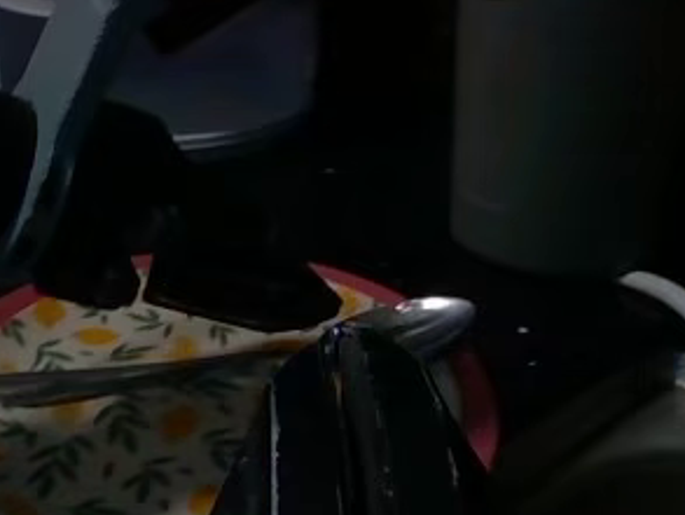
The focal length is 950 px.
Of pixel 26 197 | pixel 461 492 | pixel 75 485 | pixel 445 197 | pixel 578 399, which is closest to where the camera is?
pixel 461 492

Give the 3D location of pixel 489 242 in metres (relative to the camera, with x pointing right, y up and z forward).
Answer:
(0.073, 0.008, 0.491)

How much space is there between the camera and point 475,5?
0.458 m

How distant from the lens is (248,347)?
39.8 cm

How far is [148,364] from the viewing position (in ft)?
1.255

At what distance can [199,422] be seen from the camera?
0.352 meters

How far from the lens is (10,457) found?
12.86 inches

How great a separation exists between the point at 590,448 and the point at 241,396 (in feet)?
0.510

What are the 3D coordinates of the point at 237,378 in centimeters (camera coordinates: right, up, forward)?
(-4.3, -4.8, 37.8)

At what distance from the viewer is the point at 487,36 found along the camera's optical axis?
0.456m

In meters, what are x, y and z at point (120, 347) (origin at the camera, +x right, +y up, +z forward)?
(-0.094, -0.037, 0.392)

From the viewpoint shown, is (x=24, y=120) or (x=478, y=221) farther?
(x=478, y=221)

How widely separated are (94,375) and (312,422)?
30.2 cm

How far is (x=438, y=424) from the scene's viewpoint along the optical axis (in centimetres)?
8.8

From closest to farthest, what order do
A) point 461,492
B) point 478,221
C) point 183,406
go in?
1. point 461,492
2. point 183,406
3. point 478,221

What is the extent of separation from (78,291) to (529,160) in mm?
247

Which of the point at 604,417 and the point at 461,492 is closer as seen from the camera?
the point at 461,492

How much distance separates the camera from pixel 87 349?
1.275 feet

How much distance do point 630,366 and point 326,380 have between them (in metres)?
0.374

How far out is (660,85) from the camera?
44.1 centimetres

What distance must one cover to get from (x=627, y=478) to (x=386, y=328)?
12.4 centimetres

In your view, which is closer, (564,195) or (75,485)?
(75,485)

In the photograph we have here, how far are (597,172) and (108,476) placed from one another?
26.6cm
